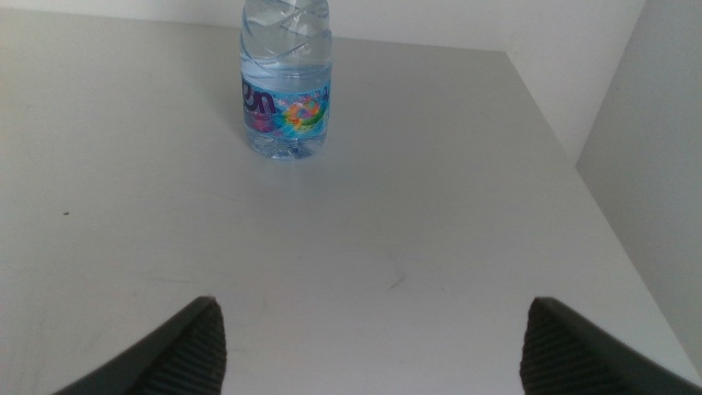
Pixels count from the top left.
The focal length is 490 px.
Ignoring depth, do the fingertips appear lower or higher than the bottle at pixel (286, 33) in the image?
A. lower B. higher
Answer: A
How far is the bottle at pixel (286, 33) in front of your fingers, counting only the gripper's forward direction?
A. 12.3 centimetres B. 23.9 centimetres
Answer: B
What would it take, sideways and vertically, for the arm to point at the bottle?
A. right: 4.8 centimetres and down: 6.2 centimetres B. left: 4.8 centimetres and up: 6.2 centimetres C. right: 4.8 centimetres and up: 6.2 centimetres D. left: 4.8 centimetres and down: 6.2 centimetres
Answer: B
